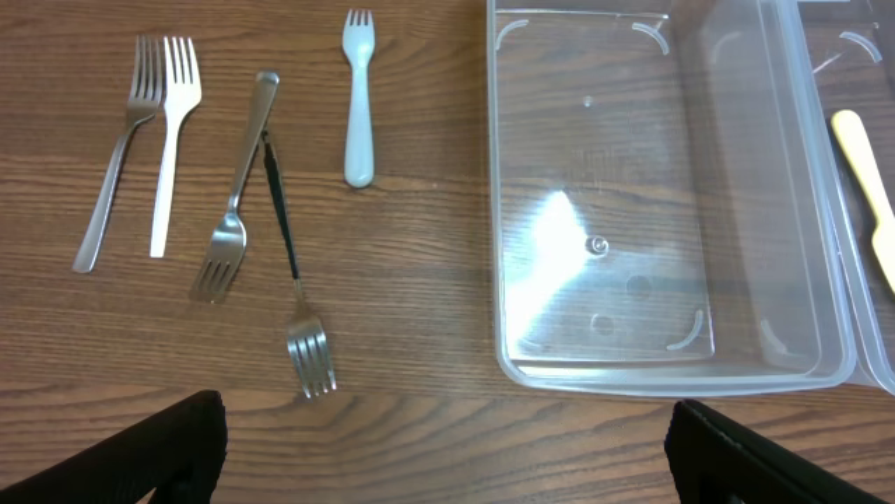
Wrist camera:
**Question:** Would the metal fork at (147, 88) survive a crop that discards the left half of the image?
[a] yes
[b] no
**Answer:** b

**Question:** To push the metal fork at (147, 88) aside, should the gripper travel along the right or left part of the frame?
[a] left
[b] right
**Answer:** a

